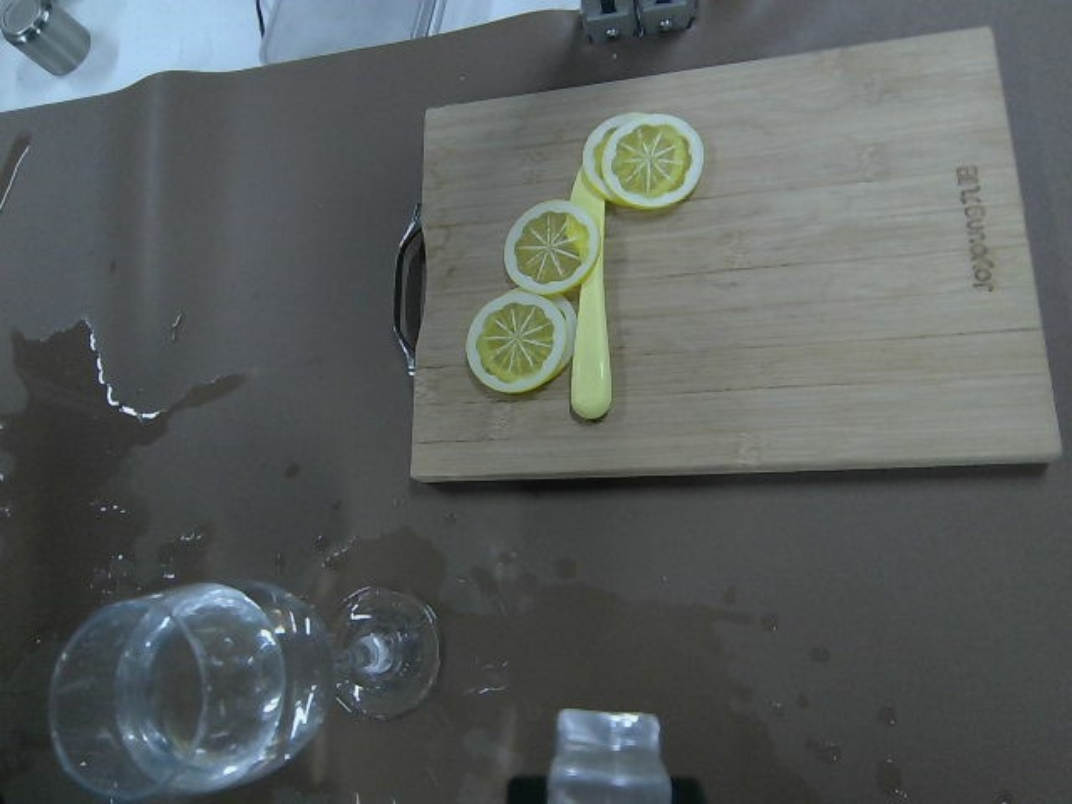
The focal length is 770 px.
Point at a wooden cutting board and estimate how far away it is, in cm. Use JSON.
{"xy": [831, 310], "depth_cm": 40.4}
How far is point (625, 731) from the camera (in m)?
0.158
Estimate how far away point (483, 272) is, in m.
0.458
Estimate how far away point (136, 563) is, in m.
0.489
